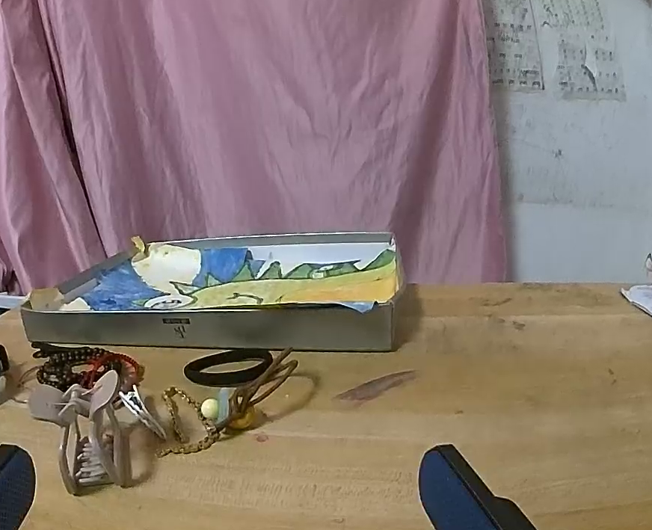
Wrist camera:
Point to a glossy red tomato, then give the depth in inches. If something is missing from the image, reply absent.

absent

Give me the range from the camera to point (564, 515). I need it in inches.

6.6 inches

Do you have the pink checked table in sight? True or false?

false

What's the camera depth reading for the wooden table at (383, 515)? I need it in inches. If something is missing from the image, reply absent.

7.1 inches

